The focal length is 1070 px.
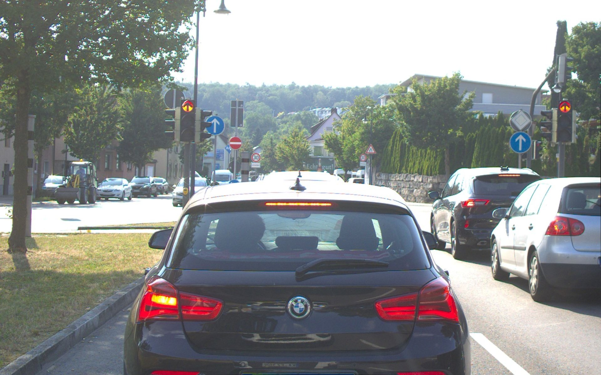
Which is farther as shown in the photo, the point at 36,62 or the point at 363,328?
the point at 36,62

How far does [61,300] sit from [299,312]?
6.99m

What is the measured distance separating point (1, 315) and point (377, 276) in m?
6.11

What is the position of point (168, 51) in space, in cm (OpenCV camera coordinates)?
(-205, -209, 1697)

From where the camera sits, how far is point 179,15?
704 inches

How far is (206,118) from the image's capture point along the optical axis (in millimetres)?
28895

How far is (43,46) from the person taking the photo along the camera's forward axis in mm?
17437

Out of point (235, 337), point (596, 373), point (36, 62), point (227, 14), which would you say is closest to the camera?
point (235, 337)

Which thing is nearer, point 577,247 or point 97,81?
point 577,247

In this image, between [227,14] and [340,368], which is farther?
[227,14]

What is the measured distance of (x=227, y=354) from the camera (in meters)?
4.84

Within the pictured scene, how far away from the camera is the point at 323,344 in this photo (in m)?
4.88

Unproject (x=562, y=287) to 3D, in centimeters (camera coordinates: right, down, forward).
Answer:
(300, 117, 1223)

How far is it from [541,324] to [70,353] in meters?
4.89

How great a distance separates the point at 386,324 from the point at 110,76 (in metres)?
13.6

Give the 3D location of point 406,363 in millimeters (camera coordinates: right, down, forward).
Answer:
(486, 801, 4814)

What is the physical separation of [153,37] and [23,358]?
8.99m

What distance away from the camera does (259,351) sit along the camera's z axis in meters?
4.89

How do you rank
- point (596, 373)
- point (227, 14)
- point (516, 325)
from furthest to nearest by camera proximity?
point (227, 14)
point (516, 325)
point (596, 373)

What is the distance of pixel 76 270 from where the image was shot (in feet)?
48.7

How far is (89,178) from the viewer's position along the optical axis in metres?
59.5

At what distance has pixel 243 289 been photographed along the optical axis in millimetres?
4920

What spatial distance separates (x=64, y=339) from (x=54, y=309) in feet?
5.61
